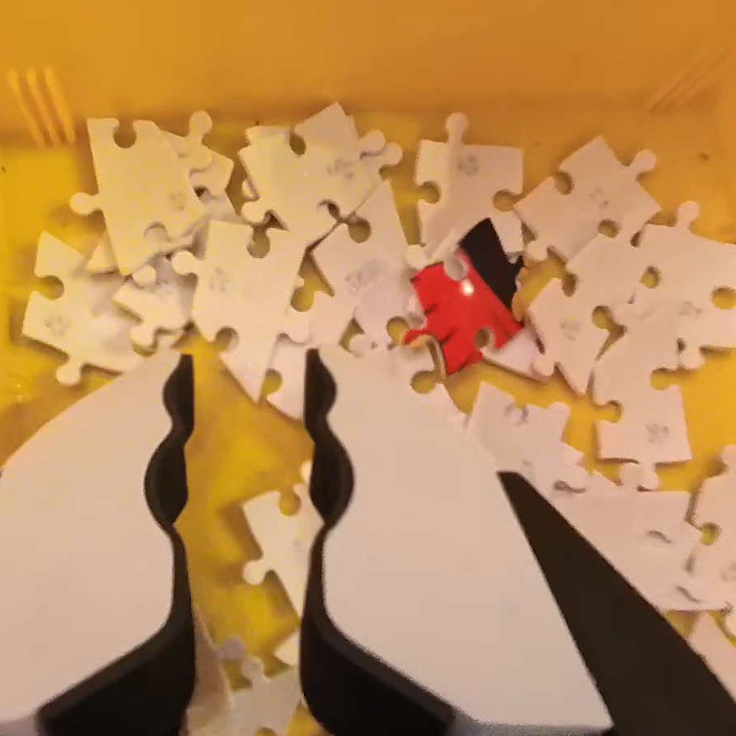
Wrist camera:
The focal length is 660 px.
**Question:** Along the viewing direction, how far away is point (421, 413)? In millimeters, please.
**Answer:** Roughly 109 millimeters

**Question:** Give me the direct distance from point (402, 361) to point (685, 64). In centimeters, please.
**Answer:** Roughly 10.2 centimeters

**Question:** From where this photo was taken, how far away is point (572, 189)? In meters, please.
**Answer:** Roughly 0.182 meters

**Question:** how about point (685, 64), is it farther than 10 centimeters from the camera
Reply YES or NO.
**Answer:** YES

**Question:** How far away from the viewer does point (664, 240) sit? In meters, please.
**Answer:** Roughly 0.186 meters

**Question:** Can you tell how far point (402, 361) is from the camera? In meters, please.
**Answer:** Roughly 0.164 meters

